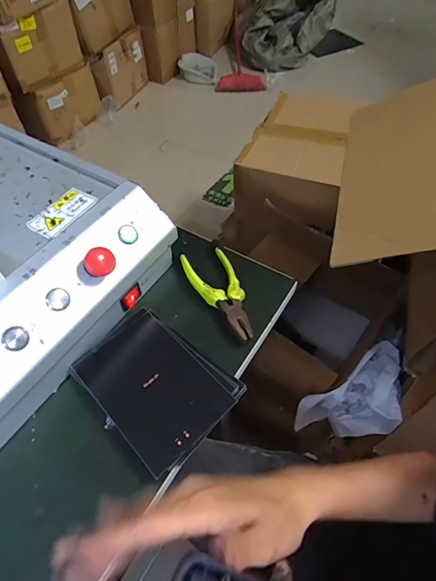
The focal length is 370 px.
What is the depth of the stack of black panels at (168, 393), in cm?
39.0
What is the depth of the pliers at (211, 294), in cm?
45.4
